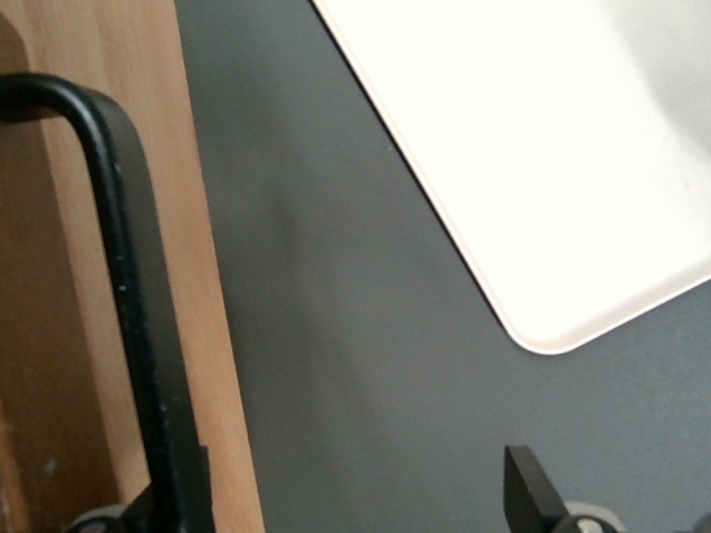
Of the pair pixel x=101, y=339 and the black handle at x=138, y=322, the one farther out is pixel x=101, y=339.
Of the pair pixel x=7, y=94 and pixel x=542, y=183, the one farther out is pixel x=542, y=183.
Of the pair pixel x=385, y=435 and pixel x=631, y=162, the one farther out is pixel x=385, y=435.
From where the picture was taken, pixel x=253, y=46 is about thirty-eight centimetres away.
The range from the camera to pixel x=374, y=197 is thirty-eight centimetres.
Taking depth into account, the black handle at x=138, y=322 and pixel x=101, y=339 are five centimetres apart.
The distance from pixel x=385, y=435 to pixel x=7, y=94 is thirty-five centimetres.
